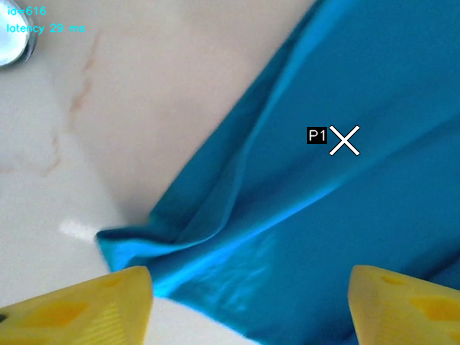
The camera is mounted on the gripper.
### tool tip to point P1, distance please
Around 0.136 metres.

